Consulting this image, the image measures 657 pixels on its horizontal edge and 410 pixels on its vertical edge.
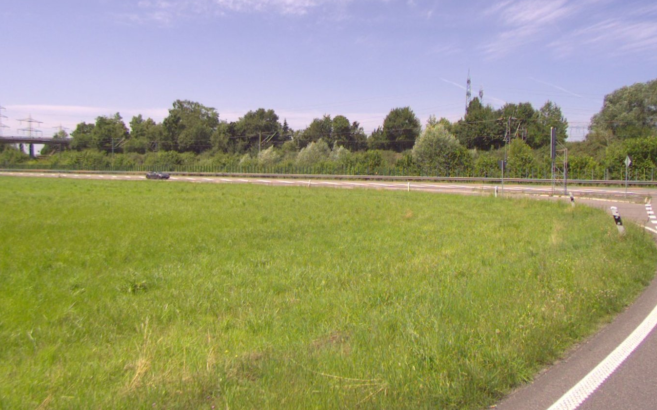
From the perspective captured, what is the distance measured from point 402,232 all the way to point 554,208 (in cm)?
1248

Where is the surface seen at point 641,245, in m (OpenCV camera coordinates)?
(6.04, 0.74, 9.88)

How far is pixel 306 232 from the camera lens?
16504mm

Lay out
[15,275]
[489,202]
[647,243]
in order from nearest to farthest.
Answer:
[15,275], [647,243], [489,202]

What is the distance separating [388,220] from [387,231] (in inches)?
171

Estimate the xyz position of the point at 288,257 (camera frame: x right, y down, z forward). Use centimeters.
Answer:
(-94, 120, 1152)

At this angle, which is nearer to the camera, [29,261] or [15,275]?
[15,275]

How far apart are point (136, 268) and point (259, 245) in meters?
4.09

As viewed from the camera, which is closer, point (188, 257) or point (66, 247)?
point (188, 257)

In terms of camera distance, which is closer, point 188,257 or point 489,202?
point 188,257

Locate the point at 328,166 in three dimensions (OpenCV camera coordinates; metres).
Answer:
(-0.13, -5.73, 74.29)

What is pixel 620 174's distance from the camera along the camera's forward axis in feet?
184

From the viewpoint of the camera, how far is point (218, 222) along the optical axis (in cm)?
1873

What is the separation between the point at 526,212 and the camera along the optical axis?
25.2 meters

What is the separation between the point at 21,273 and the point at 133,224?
826cm

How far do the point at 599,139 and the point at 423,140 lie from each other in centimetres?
3434

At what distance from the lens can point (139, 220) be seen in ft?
62.3

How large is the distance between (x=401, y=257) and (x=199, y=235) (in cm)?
665

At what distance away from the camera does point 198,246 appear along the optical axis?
43.1 ft

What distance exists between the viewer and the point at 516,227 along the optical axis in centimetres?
1870

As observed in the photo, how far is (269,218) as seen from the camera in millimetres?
20266

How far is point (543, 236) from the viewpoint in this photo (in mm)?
15834

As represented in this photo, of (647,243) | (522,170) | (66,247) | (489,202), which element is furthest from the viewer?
(522,170)
